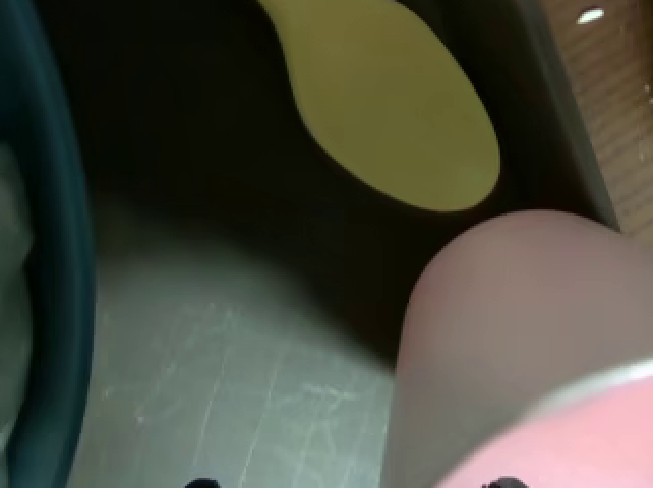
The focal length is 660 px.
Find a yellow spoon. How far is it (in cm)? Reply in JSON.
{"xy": [375, 78], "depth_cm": 13.5}
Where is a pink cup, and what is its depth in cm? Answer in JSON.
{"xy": [611, 444], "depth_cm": 13.7}
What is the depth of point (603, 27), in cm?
15.5
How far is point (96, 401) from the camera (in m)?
0.144
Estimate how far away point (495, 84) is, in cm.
14.8
